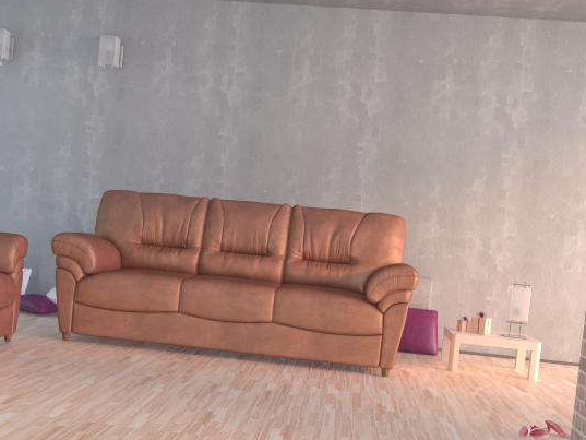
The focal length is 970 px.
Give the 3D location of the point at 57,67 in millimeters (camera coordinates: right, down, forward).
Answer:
(-1838, -1193, 7519)

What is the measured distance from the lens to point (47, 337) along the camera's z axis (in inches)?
227

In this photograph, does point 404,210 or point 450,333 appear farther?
point 404,210

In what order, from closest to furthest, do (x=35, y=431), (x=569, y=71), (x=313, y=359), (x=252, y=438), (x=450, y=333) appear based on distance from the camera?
(x=35, y=431), (x=252, y=438), (x=313, y=359), (x=450, y=333), (x=569, y=71)

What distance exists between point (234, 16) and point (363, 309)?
289 cm

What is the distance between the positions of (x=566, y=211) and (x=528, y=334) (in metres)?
0.94

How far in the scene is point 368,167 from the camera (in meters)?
7.36

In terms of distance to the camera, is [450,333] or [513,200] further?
[513,200]

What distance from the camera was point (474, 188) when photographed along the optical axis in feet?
24.0

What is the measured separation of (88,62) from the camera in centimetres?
750

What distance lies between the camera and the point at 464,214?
7.32 m

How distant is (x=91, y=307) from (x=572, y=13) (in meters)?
3.93

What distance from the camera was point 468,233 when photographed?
7312mm

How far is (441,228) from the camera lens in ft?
24.0

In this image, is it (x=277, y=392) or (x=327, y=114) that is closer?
(x=277, y=392)

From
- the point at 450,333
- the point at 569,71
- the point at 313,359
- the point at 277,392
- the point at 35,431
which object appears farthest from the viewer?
the point at 569,71

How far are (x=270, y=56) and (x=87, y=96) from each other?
4.73 feet

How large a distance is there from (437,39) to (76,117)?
2781 mm

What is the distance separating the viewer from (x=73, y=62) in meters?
7.51

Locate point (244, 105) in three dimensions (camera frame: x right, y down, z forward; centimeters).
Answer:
(-37, -87, 742)

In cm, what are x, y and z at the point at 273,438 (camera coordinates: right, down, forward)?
(-7, 83, 363)

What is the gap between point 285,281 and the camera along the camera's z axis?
20.5 feet

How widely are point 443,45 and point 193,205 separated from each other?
2285mm
